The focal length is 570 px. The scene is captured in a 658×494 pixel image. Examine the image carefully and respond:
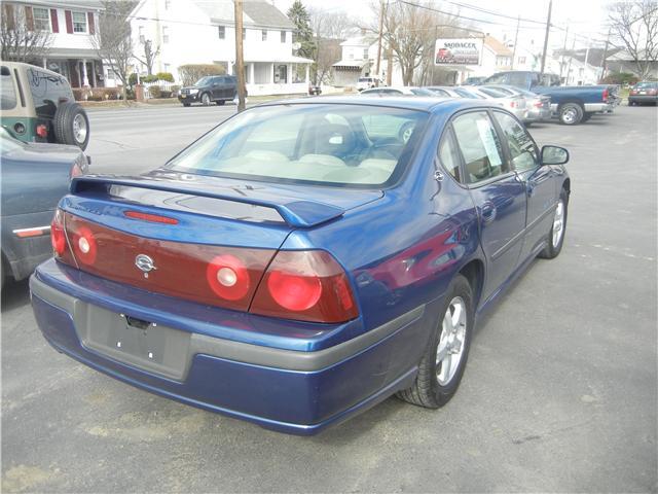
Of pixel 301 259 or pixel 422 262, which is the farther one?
pixel 422 262

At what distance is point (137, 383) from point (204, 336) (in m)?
0.49

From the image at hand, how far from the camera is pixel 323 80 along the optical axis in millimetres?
69750

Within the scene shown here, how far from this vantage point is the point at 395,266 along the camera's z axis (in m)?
2.25

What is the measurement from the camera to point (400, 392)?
2.79 meters

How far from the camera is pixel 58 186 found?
167 inches

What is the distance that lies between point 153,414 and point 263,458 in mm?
679

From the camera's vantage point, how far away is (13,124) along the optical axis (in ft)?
27.3

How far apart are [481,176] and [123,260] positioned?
2008 mm

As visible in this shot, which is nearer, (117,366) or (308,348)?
(308,348)

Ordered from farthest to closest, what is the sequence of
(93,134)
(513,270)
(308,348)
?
1. (93,134)
2. (513,270)
3. (308,348)

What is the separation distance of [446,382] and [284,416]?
1.15 m

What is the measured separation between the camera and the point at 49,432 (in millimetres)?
2664

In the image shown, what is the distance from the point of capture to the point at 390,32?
51.1 metres

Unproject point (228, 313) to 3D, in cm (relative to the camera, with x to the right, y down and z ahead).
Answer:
(-38, 25, 213)

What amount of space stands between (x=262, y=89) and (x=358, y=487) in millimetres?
48646

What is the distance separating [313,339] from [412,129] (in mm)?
1433

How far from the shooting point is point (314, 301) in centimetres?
202

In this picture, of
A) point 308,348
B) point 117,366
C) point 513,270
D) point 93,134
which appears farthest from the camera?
point 93,134

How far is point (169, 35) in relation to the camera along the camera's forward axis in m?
46.6

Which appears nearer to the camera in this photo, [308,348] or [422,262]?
[308,348]

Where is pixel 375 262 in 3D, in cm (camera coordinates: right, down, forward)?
(18, 6, 216)

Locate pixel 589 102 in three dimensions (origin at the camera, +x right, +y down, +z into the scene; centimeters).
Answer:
(948, -525, 2061)
